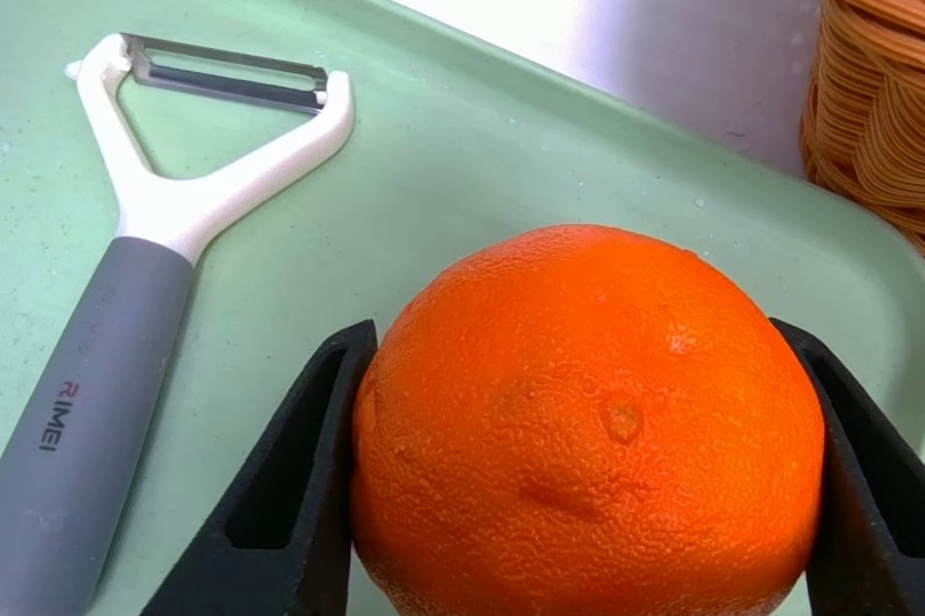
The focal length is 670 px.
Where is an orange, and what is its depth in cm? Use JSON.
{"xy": [586, 481], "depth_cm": 7.4}
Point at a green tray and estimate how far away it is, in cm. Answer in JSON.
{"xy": [490, 152], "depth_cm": 17.0}
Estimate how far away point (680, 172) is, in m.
0.17
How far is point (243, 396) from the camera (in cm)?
14.9
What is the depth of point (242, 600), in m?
0.07
